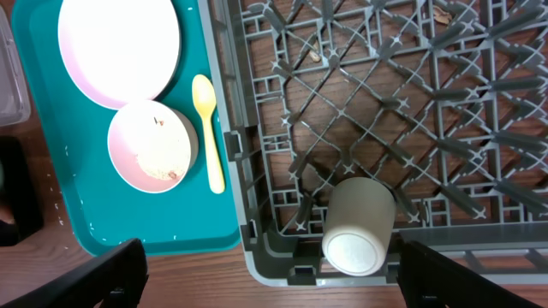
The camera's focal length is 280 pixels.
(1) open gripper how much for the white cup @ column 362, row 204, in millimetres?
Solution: Somewhere near 60 millimetres.
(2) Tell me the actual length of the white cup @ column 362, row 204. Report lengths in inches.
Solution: Around 4.1 inches, longest side.
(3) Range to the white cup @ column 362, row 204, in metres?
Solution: Roughly 0.272 metres.
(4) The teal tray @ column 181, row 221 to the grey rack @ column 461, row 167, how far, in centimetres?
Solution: About 37.1 centimetres, straight-line.
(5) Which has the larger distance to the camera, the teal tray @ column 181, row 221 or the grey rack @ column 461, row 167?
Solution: My answer is the teal tray.
